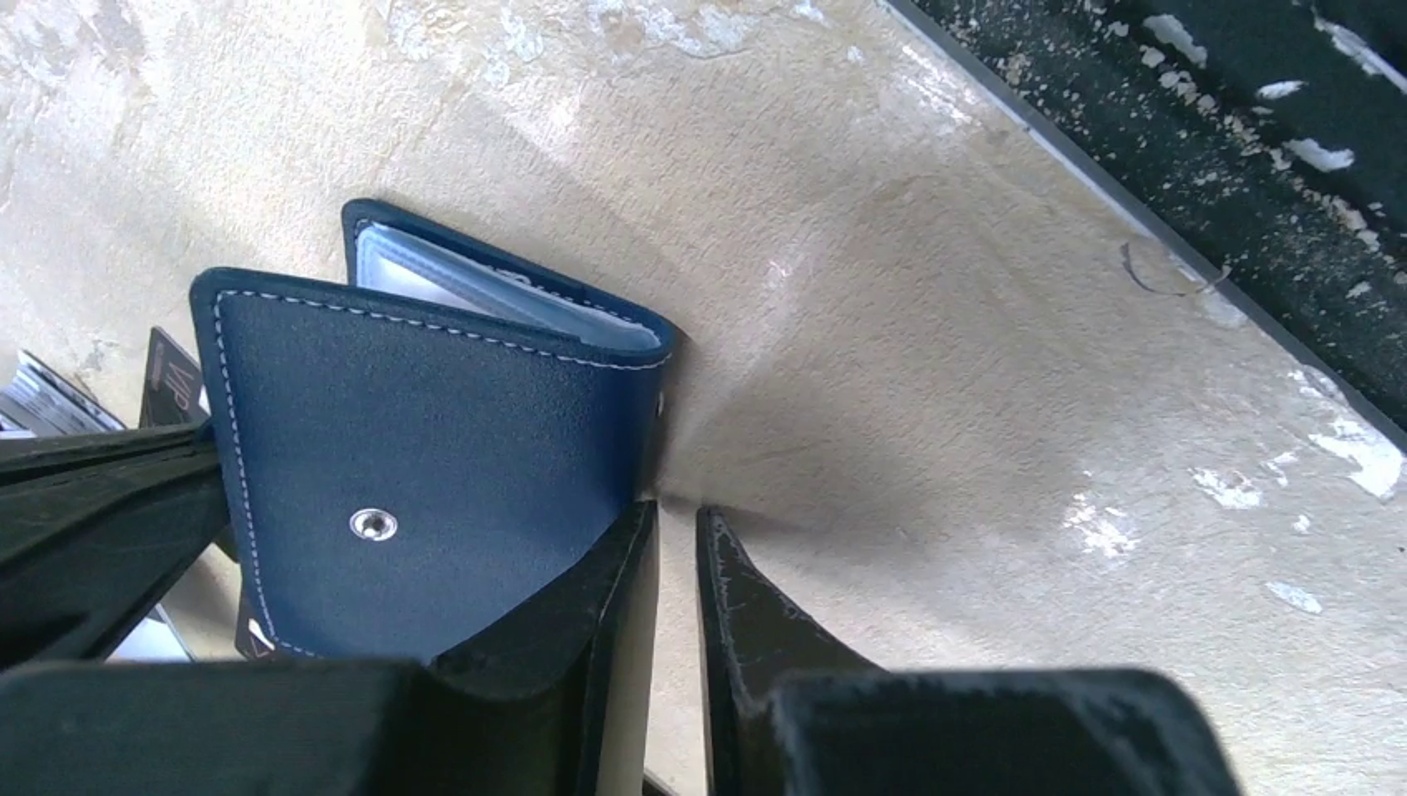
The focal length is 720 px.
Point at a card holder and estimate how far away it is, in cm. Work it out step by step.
Pixel: (432, 413)
Edge pixels: (222, 462), (660, 379)
Apparent size = √((660 − 222)² + (462 − 379)²) = 446 px
True size ≈ 8.8 cm
Depth = focal length × true size / apparent size = 720 × 8.8 / 446 = 14.2 cm
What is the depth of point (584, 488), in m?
0.14
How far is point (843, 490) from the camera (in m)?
0.13
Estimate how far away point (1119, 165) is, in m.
0.11
